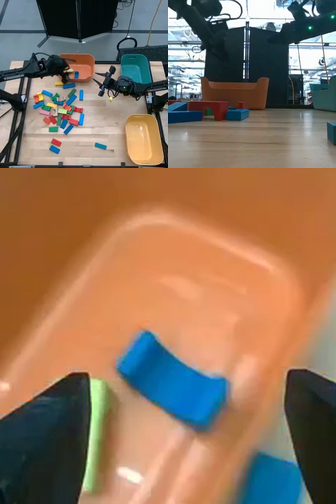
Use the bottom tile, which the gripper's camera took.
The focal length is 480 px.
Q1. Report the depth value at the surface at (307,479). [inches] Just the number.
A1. 3.9

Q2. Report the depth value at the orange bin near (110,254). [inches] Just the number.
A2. 13.5

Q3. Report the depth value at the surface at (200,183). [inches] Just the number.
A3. 12.5

